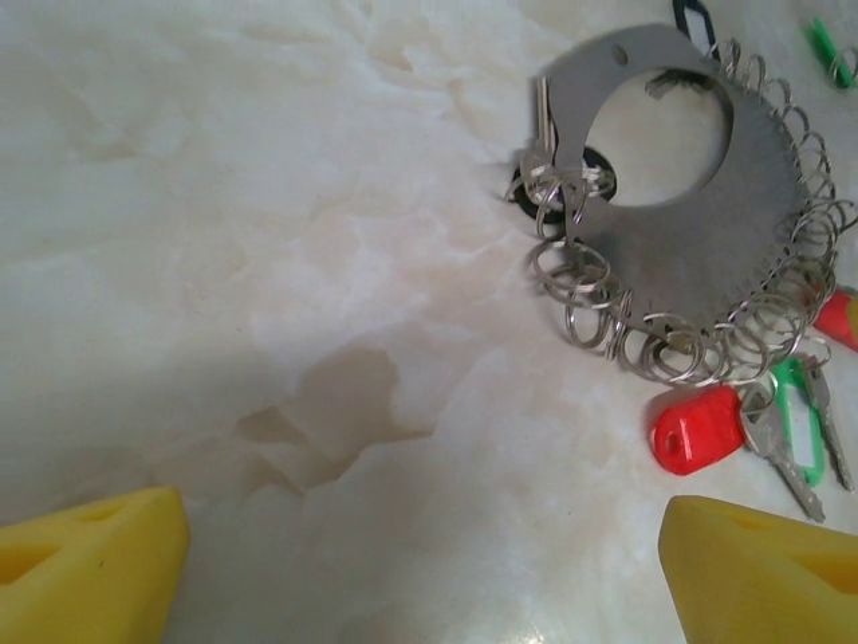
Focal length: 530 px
Tell me the name of whichever is farther from the gripper's fingertips, the green tag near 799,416 or the red key near 699,432. -> The green tag.
Determine whether the silver key near 814,379 must move left or right to become horizontally centred in the image. -> Left.
